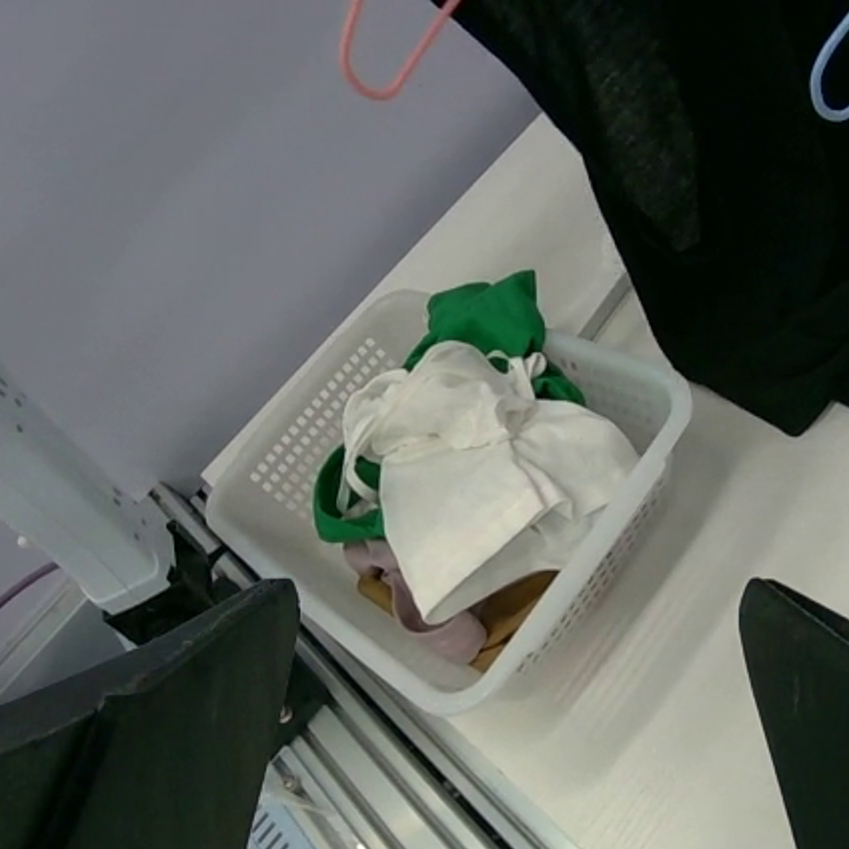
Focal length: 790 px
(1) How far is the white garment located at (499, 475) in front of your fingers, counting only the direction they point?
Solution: 9.7 in
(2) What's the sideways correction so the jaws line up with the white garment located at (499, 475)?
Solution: left by 0.6 in
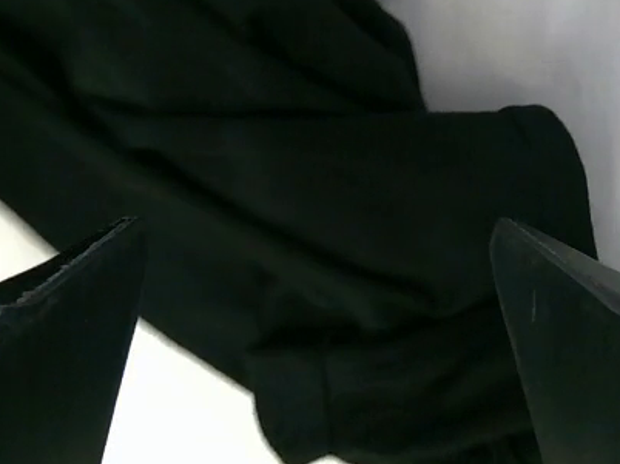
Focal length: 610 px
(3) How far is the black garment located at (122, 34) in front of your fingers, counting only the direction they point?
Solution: 2.5 in
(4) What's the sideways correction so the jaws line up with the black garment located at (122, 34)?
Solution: left by 2.3 in
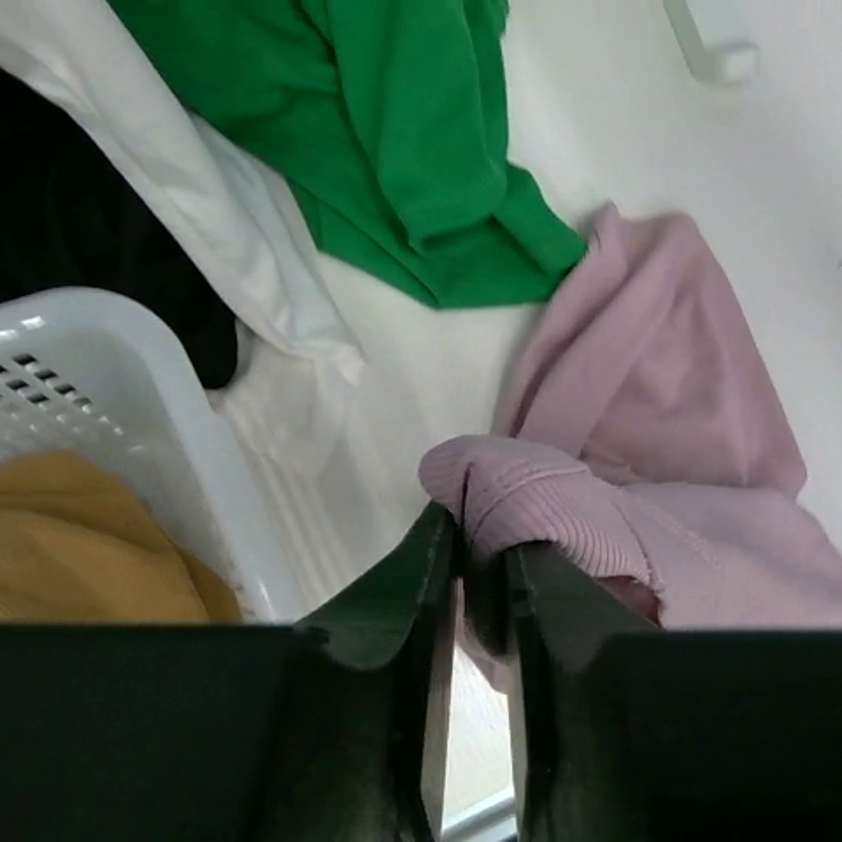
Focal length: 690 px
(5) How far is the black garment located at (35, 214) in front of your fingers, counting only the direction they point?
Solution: 6.4 in
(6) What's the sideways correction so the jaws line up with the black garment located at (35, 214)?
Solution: left by 7.3 in
